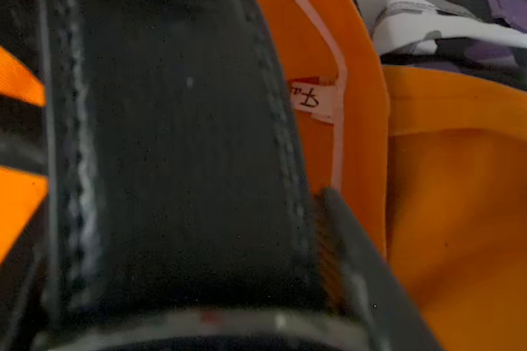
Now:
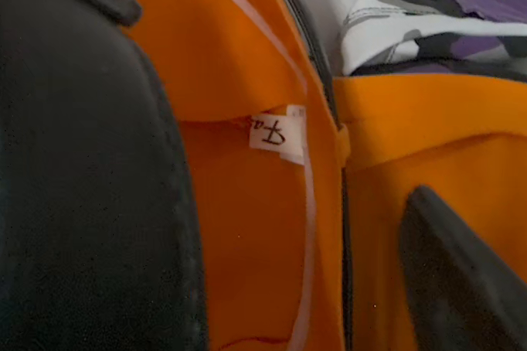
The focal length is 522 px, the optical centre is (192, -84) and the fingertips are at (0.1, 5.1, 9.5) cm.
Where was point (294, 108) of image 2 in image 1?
[328, 79]
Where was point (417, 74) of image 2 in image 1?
[428, 69]
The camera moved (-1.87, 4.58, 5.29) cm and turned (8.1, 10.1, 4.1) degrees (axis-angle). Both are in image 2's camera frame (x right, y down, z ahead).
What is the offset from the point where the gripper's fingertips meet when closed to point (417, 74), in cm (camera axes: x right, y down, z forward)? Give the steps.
Same point in image 1: (428, 69)
Lens distortion: small
Corrected for the turn = (428, 69) rotated by (-8.1, -10.1, -4.1) degrees = (345, 126)
Disparity in x = 345 - 417 = -72 px
Pixels from centre = 345 - 192 = 153 px
Depth = (focal length * move right - pixels from centre * move ahead) / disparity = (522 * (-1.87) - 153 * 5.29) / (-72) = (-976.14 - 809.37) / (-72) = -1785.51 / (-72) = 24.8 cm
Right of the camera: about 10.7 cm
Down from the camera: about 7.0 cm
Offset = (right, down, depth) - fingertips = (10.7, 7.0, 24.8) - (0.1, 5.1, 9.5) = (10.6, 1.9, 15.3) cm
If I closed now, would that point be between the fingertips? no
